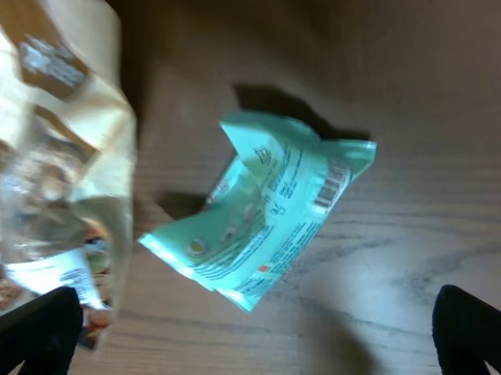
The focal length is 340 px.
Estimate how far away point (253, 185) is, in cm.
18.0
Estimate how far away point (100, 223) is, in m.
0.205
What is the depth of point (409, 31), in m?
0.171
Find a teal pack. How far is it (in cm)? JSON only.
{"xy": [232, 246], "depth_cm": 17.8}
